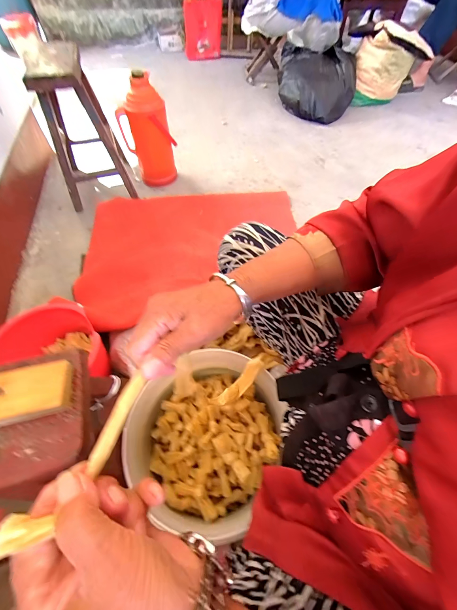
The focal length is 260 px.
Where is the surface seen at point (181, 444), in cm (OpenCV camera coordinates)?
(-8.3, 24.4, 45.5)

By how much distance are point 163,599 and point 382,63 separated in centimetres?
251.7

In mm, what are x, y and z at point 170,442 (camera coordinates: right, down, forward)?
(-106, 251, 476)

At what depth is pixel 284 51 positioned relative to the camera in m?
1.737

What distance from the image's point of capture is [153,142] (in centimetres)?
109.9

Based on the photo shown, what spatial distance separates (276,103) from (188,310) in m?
2.201

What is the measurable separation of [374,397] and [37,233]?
121.9cm

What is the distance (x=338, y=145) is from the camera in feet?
4.893

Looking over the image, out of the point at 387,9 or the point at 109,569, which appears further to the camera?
the point at 387,9

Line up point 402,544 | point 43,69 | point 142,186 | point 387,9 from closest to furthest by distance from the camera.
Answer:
point 402,544 < point 43,69 < point 142,186 < point 387,9

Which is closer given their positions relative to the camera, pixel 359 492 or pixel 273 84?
pixel 359 492

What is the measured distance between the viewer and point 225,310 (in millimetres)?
228

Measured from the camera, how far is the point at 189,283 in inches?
29.30

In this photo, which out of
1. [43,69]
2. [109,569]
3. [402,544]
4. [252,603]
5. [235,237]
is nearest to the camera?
[109,569]

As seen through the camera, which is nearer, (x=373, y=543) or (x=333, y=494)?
(x=373, y=543)

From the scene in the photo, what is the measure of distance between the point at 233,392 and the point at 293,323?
6.20 inches

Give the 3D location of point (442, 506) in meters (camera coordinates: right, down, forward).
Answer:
(0.131, 0.124, 0.159)

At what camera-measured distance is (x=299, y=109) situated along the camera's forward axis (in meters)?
1.606

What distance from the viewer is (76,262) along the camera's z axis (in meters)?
0.971

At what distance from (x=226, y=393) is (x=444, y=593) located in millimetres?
313

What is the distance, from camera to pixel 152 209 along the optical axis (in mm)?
1005

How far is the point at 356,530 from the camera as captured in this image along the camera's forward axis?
21.6 cm
